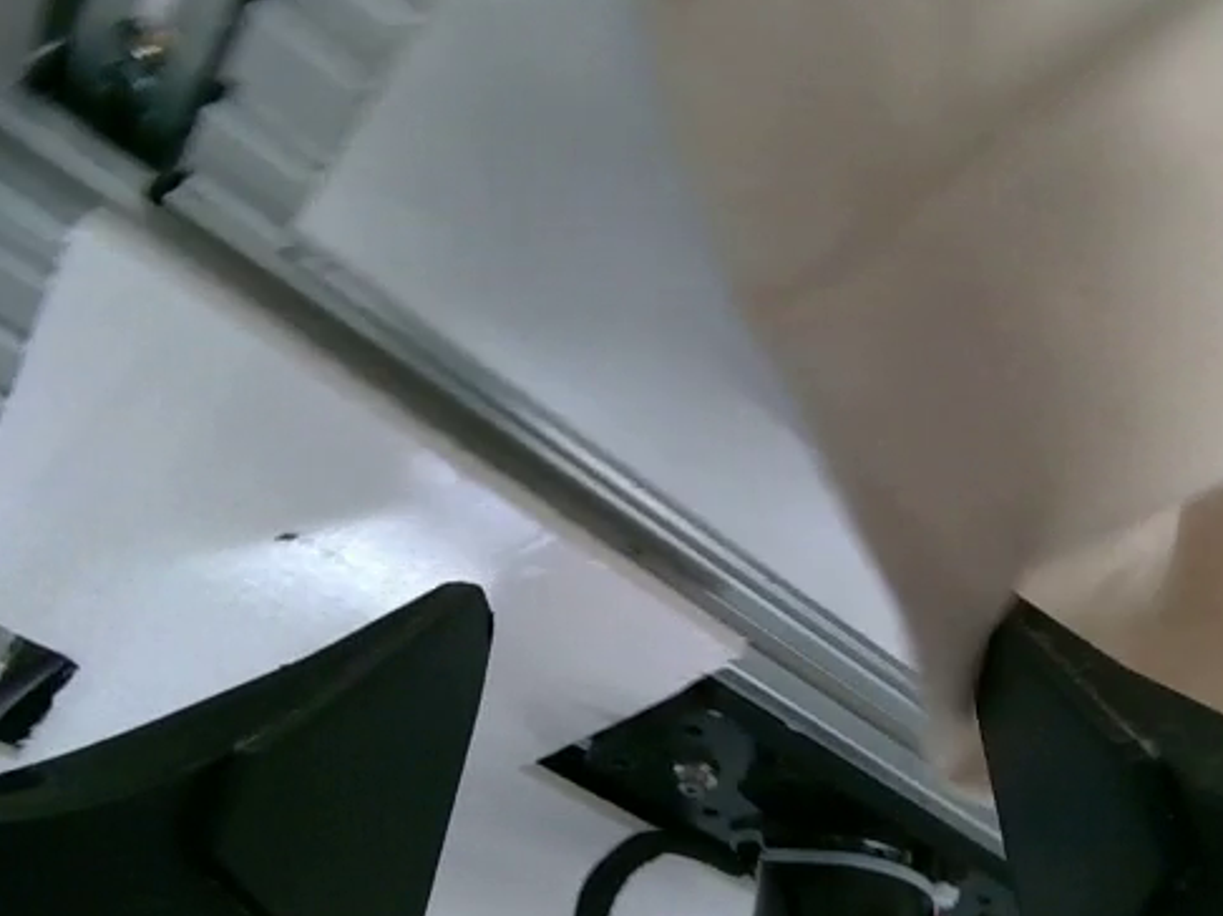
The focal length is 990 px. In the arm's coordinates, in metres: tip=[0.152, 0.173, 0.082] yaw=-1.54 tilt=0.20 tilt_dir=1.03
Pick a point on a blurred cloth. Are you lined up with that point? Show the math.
Blurred cloth: at (1181, 262)
Spot straight below the gripper: (797, 326)
Gap right in the image ~ 0.062 m
Gap up in the image ~ 0.037 m
Image right, in the arm's axes = (cos(yaw), sin(yaw)) = (cos(-1.54), sin(-1.54)) = (0.031, -1.000)
Image up, in the arm's axes = (-sin(yaw), cos(yaw)) = (1.000, 0.031)
Move = gap right * image right + gap up * image up = 0.062 * (0.031, -1.000) + 0.037 * (1.000, 0.031) = (0.039, -0.061) m
Target = tip + move = (0.152, 0.173) + (0.039, -0.061) = (0.191, 0.112) m
Length of the move = sqrt(0.039**2 + (-0.061)**2) = 0.072 m
Lined up (within 0.02 m)? 0.072 >= 0.02, so no
